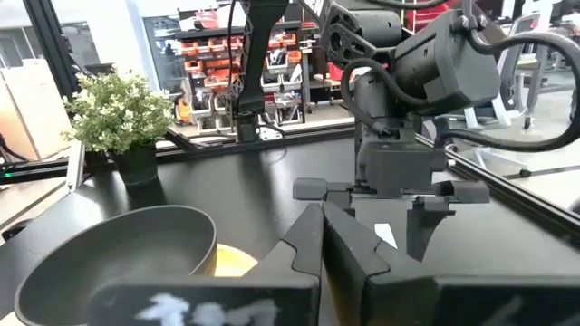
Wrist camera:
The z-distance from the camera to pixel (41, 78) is 308.7 cm.
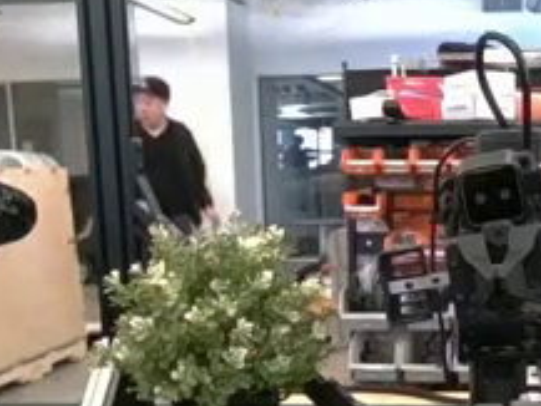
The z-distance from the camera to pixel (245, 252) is 60.9 cm.
